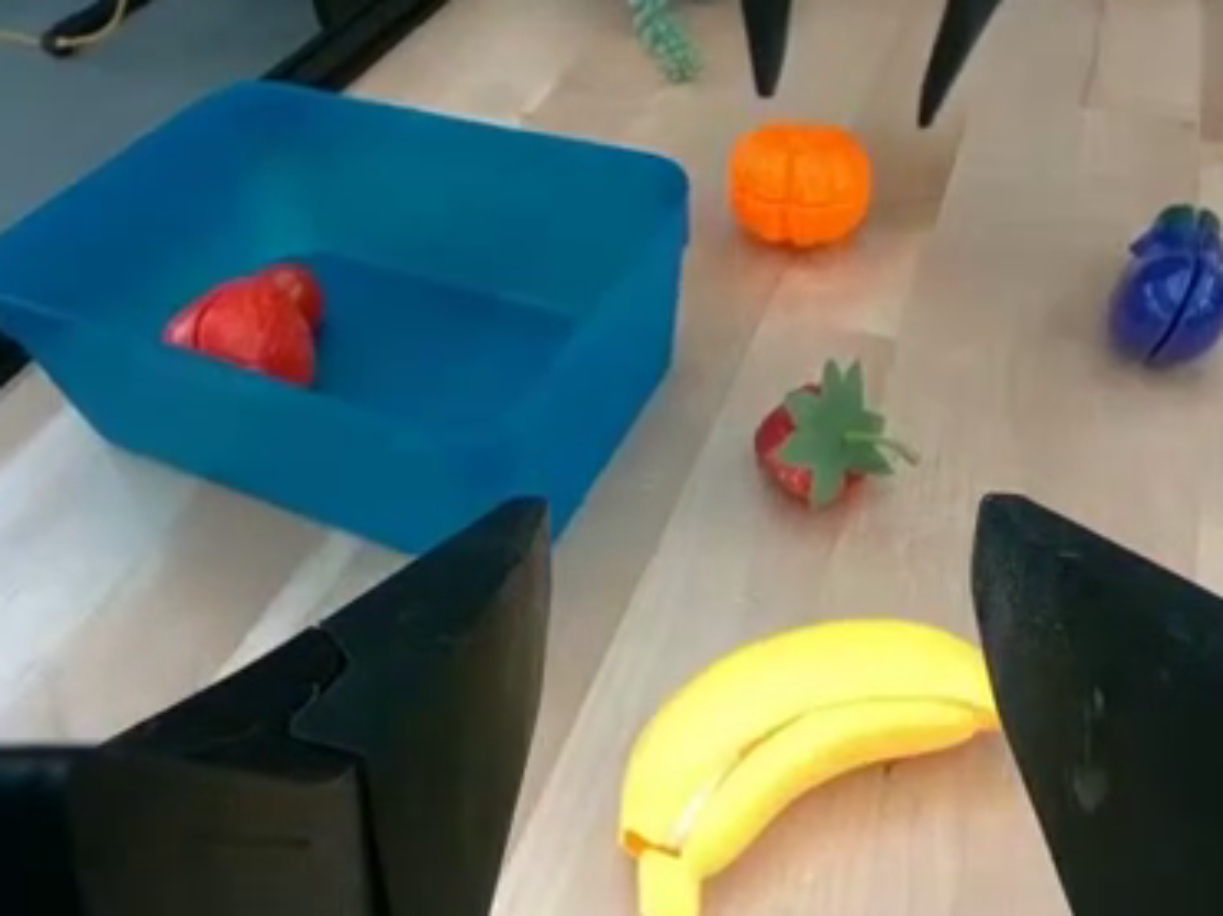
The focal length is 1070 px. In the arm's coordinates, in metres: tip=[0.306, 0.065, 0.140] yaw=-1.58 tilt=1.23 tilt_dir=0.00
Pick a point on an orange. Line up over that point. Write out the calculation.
Orange: pixel (799, 182)
Spot straight below the gripper: below the image
Offset right in the image ≈ 0.033 m
Offset up in the image ≈ 0.256 m
Image right, in the arm's axes = (cos(yaw), sin(yaw)) = (cos(-1.58), sin(-1.58)) = (-0.009, -1.000)
Image up, in the arm's axes = (-sin(yaw), cos(yaw)) = (1.000, -0.009)
Move = offset right × image right + offset up × image up = 0.033 × (-0.009, -1.000) + 0.256 × (1.000, -0.009) = (0.256, -0.035) m
Goal = tip + move = (0.306, 0.065) + (0.256, -0.035) = (0.562, 0.030) m
Length of the move = √(0.256² + (-0.035)²) = 0.258 m
Lined up before moving (within 0.02 m)? 0.258 ≥ 0.02, so no
